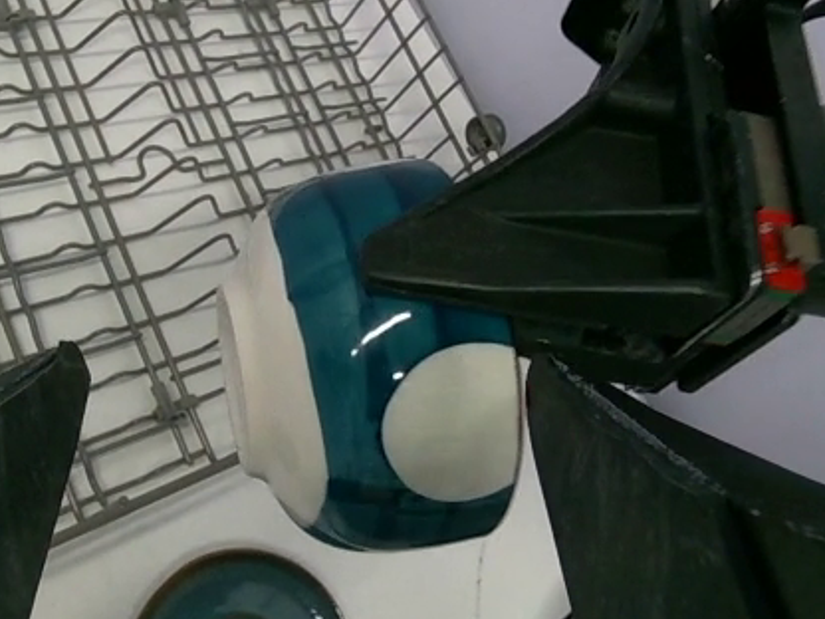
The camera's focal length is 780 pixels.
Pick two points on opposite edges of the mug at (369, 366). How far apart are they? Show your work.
True size ≈ 9.8 cm
Endpoints: (338, 173), (400, 549)
Apparent size = √((400 - 338)² + (549 - 173)²) = 381 px
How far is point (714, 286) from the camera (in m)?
0.168
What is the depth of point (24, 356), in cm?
44.6
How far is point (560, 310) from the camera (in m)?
0.180
